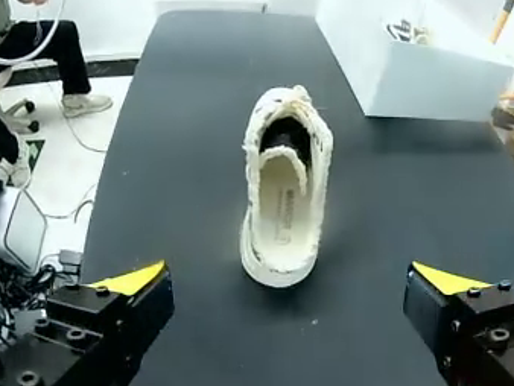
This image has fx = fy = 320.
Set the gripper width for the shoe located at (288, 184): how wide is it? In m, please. about 0.075 m
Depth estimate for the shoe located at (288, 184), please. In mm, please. about 319 mm
